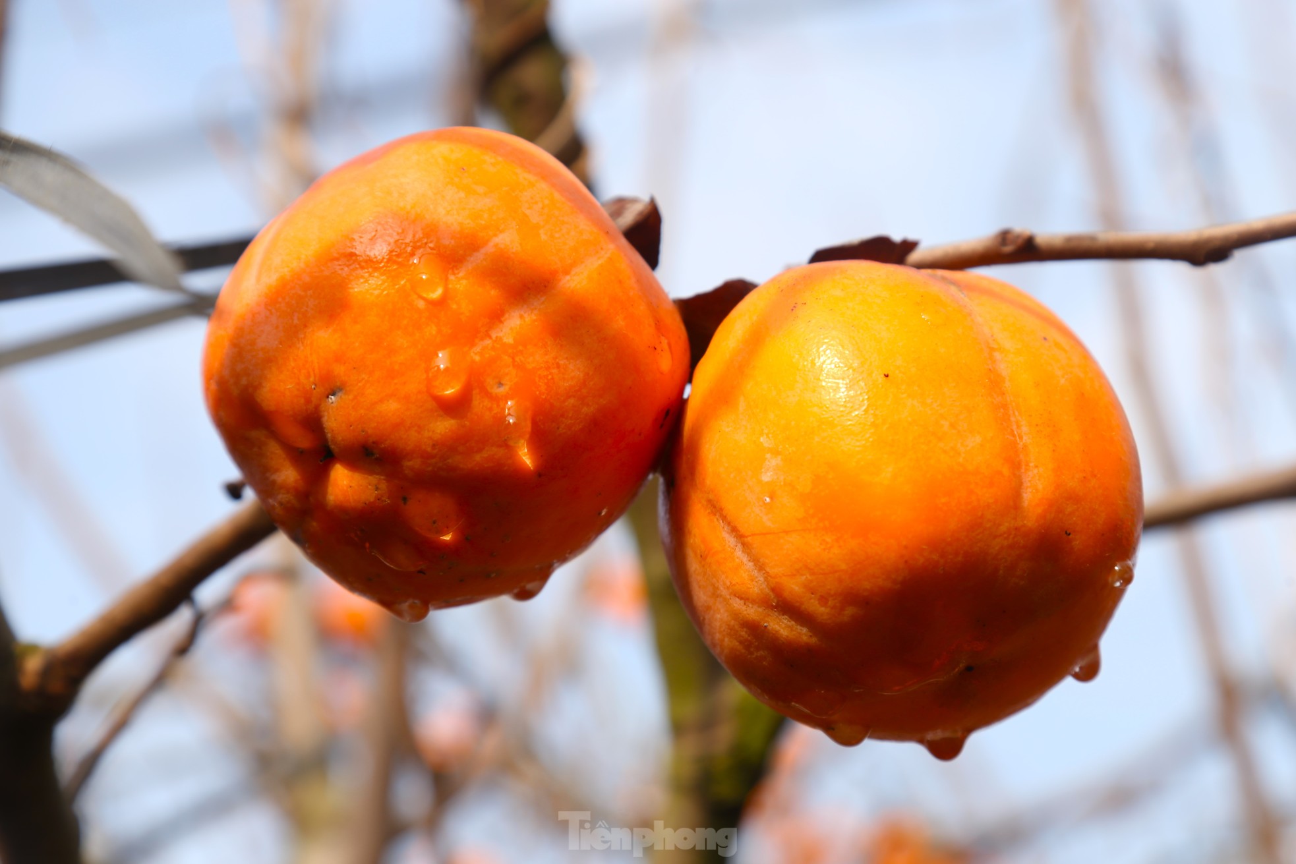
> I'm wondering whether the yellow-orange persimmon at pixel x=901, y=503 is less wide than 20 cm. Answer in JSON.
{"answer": true}
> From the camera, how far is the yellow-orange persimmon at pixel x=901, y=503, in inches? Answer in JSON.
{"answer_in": 8.7}
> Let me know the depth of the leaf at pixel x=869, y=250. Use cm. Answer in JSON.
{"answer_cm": 26.0}
